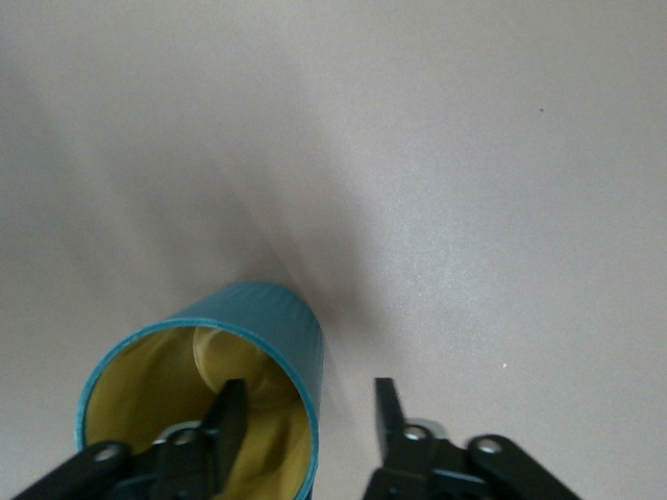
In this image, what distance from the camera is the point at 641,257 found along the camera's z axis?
213 millimetres

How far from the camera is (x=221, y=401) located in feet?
0.458

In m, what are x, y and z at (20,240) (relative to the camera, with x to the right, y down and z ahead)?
(-0.176, -0.006, 0.222)

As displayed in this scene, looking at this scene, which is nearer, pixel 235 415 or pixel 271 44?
pixel 235 415

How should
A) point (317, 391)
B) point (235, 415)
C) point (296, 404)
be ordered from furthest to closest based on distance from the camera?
point (296, 404)
point (317, 391)
point (235, 415)

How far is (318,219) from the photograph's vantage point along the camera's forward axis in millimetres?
217

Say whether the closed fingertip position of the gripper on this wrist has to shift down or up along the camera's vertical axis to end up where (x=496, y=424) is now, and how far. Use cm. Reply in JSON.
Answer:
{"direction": "down", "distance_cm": 3.6}

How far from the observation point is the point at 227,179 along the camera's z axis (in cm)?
21.6

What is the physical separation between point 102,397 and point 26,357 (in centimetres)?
13.0

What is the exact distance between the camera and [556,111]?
0.209m

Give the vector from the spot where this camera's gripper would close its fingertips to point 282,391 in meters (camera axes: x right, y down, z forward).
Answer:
(-0.017, 0.014, 0.047)

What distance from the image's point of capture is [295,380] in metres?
0.131

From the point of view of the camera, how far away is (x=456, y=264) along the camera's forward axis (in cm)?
21.6

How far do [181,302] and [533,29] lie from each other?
0.773 feet

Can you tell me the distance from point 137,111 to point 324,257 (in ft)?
0.419

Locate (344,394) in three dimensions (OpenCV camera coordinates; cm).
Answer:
(0.5, 7.9, 22.3)

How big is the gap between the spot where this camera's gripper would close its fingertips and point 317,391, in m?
0.004

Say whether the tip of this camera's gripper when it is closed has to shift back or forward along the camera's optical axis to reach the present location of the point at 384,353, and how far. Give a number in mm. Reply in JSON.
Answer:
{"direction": "forward", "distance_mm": 57}

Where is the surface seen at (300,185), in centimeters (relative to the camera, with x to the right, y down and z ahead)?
(-1.9, -3.5, 21.6)

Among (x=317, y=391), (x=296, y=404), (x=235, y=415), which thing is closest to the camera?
(x=235, y=415)

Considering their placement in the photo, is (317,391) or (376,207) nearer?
(317,391)

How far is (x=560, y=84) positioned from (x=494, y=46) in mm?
40

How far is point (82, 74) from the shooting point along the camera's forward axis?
0.214 m

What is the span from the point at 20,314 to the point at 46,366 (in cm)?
3.3

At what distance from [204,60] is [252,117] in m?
0.039

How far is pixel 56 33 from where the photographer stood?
0.699 ft
